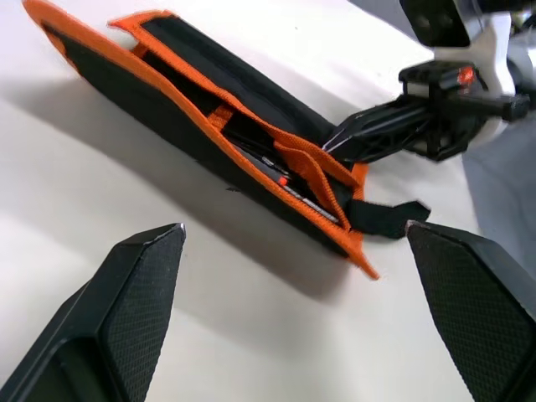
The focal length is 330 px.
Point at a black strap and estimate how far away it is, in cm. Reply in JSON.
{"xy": [369, 218], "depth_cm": 18.4}
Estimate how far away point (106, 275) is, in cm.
6.6
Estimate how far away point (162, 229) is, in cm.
9.0
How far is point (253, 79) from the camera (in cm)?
20.9
